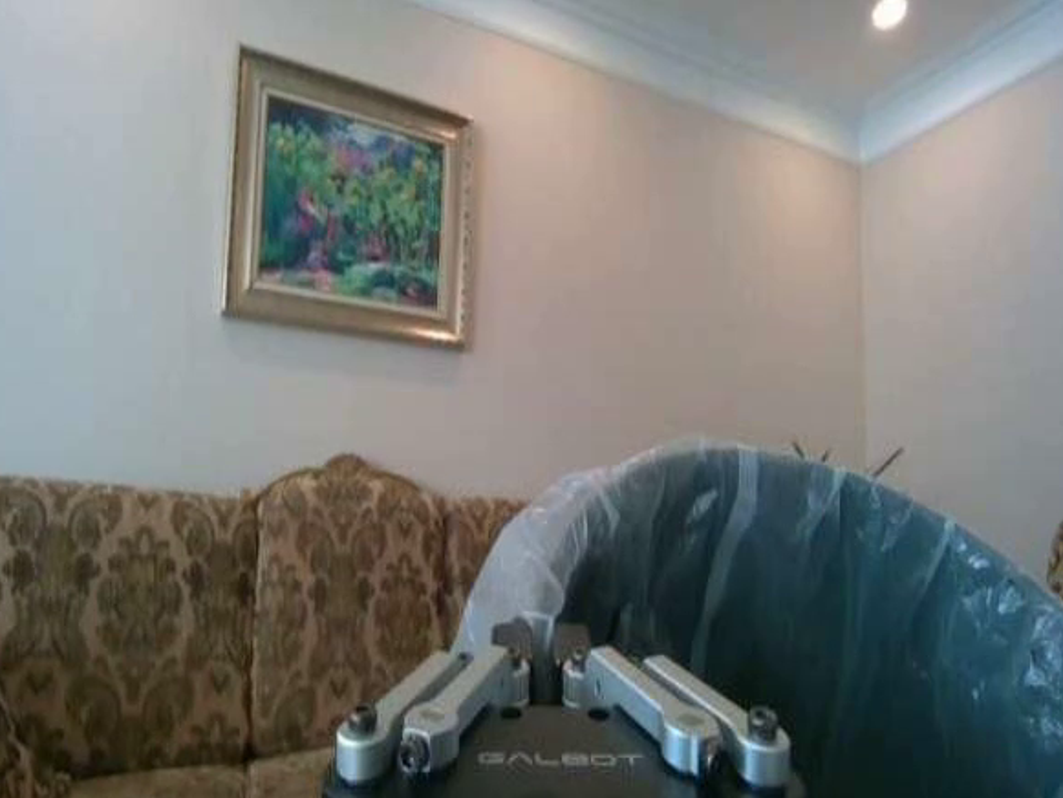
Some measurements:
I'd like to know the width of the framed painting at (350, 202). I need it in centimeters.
80.2
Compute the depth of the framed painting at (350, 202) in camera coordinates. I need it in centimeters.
199.6
